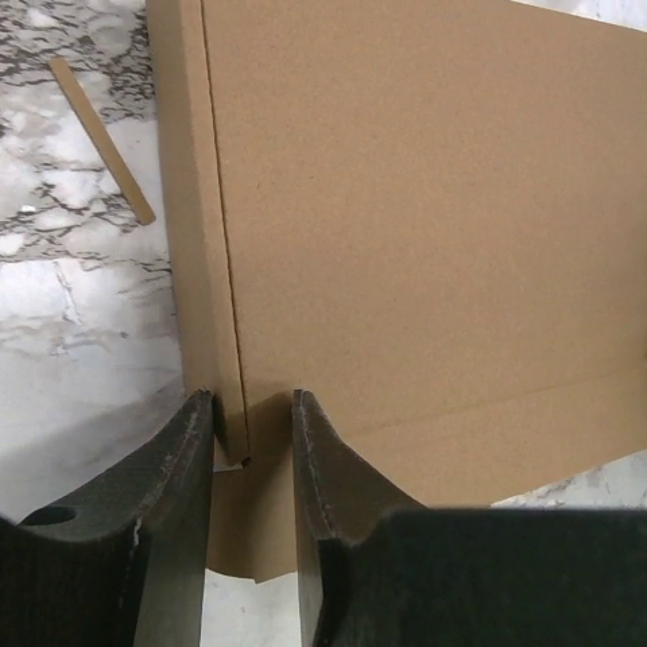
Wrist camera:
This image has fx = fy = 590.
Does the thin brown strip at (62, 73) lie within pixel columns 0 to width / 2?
yes
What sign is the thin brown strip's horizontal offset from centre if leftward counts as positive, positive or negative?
positive
